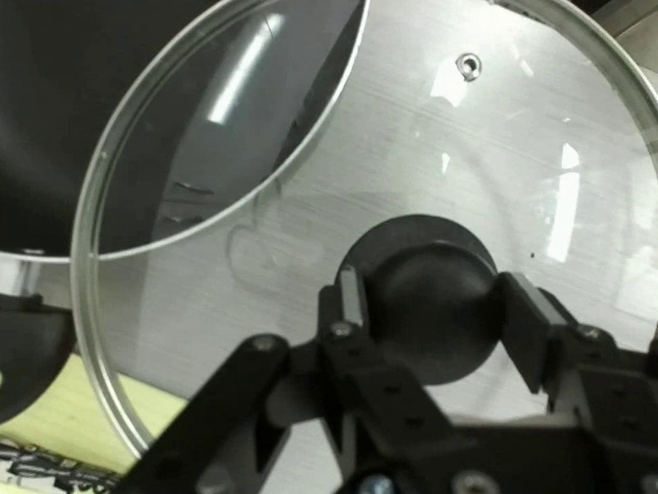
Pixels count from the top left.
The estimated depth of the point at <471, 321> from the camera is 15.6 cm.
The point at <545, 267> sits 31.8 cm from the camera.
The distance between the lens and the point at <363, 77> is 31.2 cm.
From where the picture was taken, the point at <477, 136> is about 31.3 cm away.
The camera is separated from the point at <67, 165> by 30.1 cm.
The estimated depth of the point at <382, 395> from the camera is 9.6 cm.
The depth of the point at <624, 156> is 31.5 cm.
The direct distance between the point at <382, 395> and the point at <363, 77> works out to 25.4 cm.
